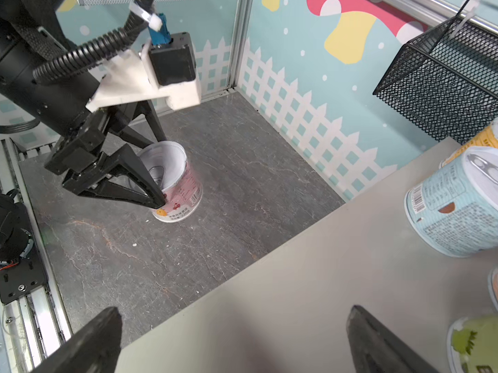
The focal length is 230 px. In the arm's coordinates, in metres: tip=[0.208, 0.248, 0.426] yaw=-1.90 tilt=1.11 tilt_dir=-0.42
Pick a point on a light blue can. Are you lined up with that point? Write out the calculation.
Light blue can: pixel (481, 201)
Spot straight below the gripper: (212, 340)
Offset right in the image ≈ 0.192 m
Offset up in the image ≈ 0.080 m
Image right, in the arm's axes = (cos(yaw), sin(yaw)) = (cos(-1.90), sin(-1.90)) = (-0.323, -0.946)
Image up, in the arm's axes = (-sin(yaw), cos(yaw)) = (0.946, -0.323)
Move = offset right × image right + offset up × image up = 0.192 × (-0.323, -0.946) + 0.080 × (0.946, -0.323) = (0.014, -0.207) m
Goal = tip + move = (0.208, 0.248) + (0.014, -0.207) = (0.222, 0.041) m
Length of the move = √(0.014² + (-0.207)²) = 0.207 m
Lined up (within 0.02 m)? 0.207 ≥ 0.02, so no
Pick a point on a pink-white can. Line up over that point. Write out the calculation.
Pink-white can: pixel (178, 183)
Spot straight below the gripper: (212, 340)
Offset right in the image ≈ -0.041 m
Offset up in the image ≈ 0.142 m
Image right, in the arm's axes = (cos(yaw), sin(yaw)) = (cos(-1.90), sin(-1.90)) = (-0.323, -0.946)
Image up, in the arm's axes = (-sin(yaw), cos(yaw)) = (0.946, -0.323)
Move = offset right × image right + offset up × image up = -0.041 × (-0.323, -0.946) + 0.142 × (0.946, -0.323) = (0.148, -0.007) m
Goal = tip + move = (0.208, 0.248) + (0.148, -0.007) = (0.356, 0.241) m
Length of the move = √(0.148² + (-0.007)²) = 0.148 m
Lined up already (within 0.02 m)? 0.148 ≥ 0.02, so no
